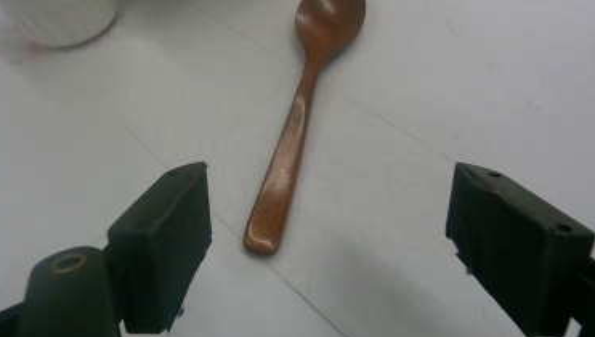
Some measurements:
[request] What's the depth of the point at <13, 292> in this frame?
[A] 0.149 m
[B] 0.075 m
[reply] [A]
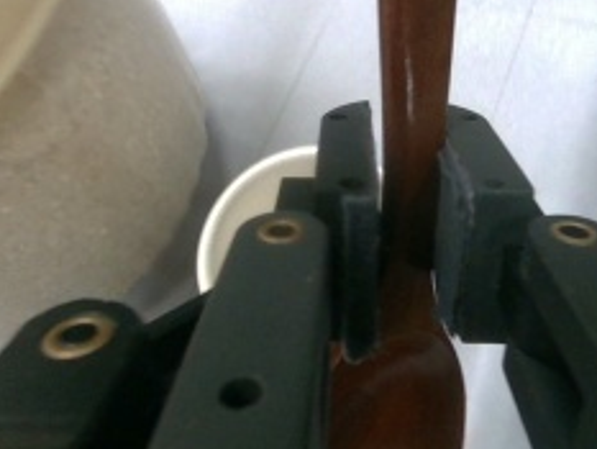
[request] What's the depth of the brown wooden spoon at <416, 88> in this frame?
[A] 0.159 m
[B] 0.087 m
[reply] [B]
